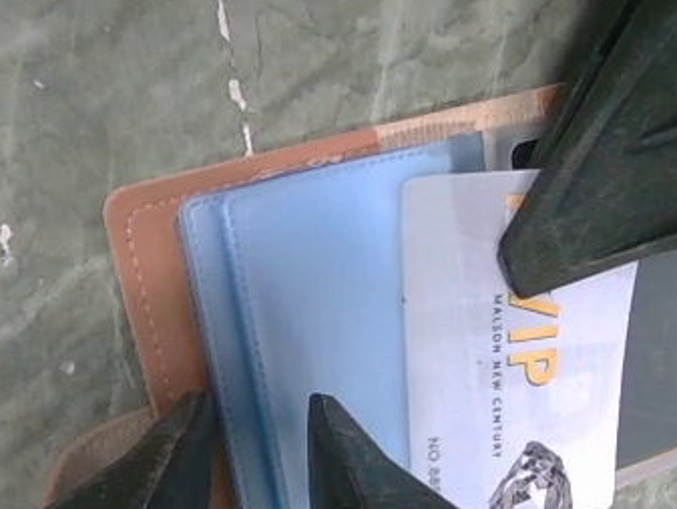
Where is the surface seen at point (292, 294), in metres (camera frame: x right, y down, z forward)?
(-0.009, 0.008, 0.156)

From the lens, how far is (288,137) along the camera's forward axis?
0.158 m

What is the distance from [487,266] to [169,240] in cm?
6.8

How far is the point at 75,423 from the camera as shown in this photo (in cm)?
14.2

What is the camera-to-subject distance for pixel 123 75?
0.141 meters

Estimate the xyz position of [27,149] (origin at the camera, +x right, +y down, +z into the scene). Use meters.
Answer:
(-0.054, -0.018, 0.134)

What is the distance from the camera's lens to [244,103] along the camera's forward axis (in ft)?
0.502

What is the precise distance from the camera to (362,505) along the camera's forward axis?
0.090m

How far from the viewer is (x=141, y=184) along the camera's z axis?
5.67 inches

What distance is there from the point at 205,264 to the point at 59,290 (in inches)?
1.09

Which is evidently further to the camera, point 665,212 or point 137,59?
point 665,212

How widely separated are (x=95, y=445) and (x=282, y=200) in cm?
5.9

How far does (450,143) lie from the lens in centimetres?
17.3

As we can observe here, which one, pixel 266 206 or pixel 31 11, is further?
pixel 266 206

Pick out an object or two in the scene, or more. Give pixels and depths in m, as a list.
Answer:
- white credit card (529, 409): 0.180 m

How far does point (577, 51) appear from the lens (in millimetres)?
193

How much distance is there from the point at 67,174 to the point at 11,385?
0.129ft
